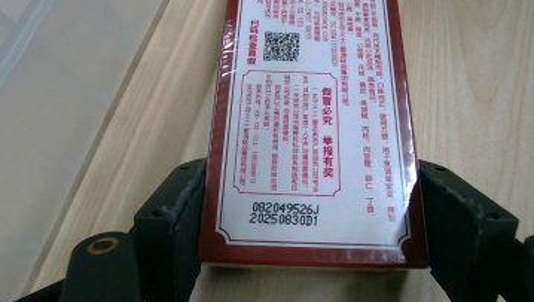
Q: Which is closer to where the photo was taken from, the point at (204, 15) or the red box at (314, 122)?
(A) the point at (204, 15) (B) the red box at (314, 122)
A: B
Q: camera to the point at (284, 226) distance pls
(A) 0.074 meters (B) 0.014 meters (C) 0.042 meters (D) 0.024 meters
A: A
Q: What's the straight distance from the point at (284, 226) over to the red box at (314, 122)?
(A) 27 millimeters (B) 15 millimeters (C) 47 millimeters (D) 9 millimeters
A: A
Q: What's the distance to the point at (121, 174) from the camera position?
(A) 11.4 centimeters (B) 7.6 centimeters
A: A
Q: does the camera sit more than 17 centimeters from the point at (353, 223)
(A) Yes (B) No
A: B
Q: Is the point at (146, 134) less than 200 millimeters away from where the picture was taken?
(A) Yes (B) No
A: A
